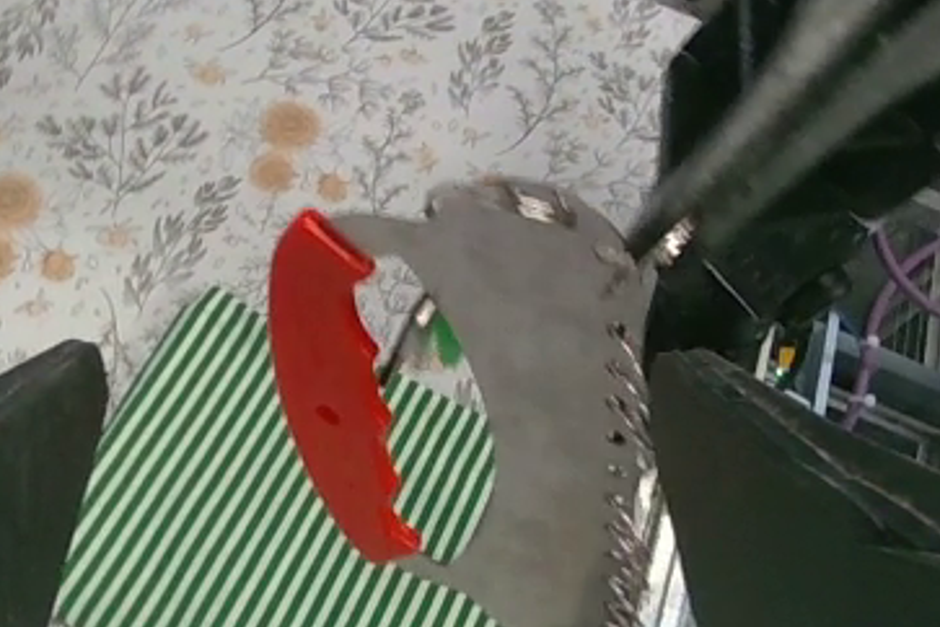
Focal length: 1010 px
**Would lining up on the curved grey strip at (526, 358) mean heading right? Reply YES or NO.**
YES

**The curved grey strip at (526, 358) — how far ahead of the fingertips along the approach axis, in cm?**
2.0

